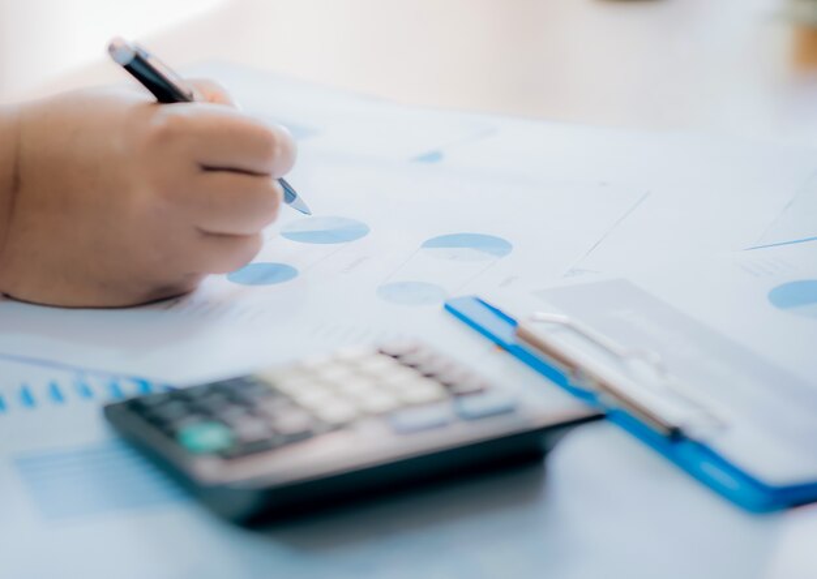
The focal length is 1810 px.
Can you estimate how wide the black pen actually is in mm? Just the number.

12

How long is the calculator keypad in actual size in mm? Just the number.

140

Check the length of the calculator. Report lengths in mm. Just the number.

171

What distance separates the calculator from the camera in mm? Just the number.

661

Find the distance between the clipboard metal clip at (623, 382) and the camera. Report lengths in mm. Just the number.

709

